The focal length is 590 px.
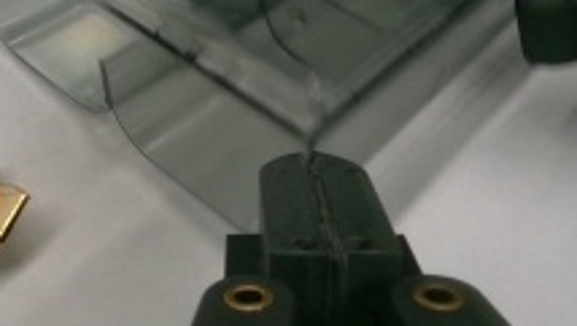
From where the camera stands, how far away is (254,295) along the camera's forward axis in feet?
0.24

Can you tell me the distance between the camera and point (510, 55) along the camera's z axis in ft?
0.69

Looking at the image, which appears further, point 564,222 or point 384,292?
point 564,222

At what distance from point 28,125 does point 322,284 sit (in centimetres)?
11.5

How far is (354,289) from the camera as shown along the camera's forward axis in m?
0.08

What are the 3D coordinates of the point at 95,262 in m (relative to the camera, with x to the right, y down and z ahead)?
(-0.046, 0.024, 0.136)

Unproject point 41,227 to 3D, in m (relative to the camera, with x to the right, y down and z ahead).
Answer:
(-0.061, 0.016, 0.140)

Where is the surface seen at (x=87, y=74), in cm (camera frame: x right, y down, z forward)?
(-5.9, -2.6, 16.7)

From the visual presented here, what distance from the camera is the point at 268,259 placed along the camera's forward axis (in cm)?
7.8

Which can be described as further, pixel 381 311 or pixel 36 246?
pixel 36 246

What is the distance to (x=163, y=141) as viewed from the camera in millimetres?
161

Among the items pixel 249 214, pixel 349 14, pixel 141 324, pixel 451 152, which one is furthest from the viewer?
pixel 349 14

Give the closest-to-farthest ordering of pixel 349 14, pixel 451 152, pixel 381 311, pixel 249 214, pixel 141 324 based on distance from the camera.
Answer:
pixel 381 311 < pixel 141 324 < pixel 249 214 < pixel 451 152 < pixel 349 14

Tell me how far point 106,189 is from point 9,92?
46mm

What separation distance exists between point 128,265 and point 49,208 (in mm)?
26

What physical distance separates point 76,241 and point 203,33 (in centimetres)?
6.0

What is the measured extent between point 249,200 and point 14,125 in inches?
2.71

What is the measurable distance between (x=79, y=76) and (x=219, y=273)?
0.07 metres

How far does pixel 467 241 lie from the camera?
15.8 centimetres

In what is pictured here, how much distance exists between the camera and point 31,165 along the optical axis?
15.0cm

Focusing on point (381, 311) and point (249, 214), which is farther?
point (249, 214)

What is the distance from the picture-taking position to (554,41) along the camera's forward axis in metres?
0.16

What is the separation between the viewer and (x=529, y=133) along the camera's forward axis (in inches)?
7.38
